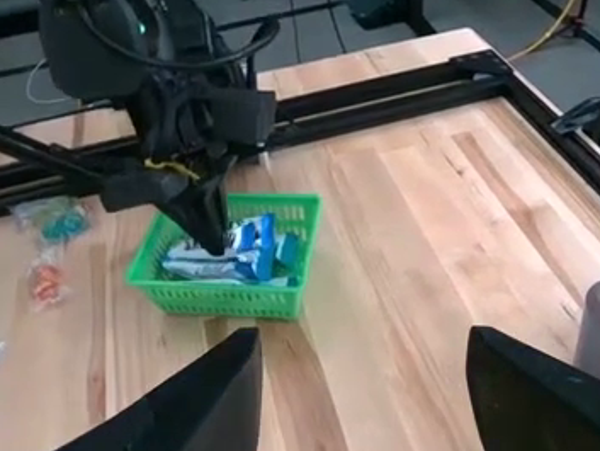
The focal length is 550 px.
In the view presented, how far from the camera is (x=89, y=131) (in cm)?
73.1

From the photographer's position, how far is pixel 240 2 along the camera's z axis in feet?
10.03

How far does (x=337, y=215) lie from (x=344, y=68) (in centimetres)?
29.2

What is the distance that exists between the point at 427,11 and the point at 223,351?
2990mm

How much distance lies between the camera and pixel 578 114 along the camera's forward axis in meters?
0.59

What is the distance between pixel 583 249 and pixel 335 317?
9.35 inches

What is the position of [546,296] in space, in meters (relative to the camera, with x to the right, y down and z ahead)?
(0.212, 0.061, 0.462)

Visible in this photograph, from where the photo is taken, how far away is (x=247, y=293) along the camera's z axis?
45.3 cm

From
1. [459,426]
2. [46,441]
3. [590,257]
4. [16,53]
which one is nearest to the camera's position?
[459,426]

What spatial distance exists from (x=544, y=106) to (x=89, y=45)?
508mm

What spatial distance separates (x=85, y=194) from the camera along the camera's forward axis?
2.090ft

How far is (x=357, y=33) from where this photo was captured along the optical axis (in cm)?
267.8

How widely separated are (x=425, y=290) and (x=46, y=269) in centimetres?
37.4

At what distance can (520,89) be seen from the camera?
668 mm

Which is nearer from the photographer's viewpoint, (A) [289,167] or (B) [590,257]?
(B) [590,257]

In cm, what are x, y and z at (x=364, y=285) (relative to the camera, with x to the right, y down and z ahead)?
(5.9, 5.4, 49.6)

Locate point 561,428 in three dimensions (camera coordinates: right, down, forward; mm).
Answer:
(34, 26, 69)

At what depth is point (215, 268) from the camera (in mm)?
471

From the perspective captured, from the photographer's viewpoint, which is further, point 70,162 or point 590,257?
point 70,162

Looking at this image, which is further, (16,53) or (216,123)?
(16,53)

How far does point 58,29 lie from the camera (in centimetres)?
32.9

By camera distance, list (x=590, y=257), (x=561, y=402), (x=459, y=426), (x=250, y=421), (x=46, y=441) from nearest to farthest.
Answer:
1. (x=561, y=402)
2. (x=250, y=421)
3. (x=459, y=426)
4. (x=46, y=441)
5. (x=590, y=257)

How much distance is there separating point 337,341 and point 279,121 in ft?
1.07
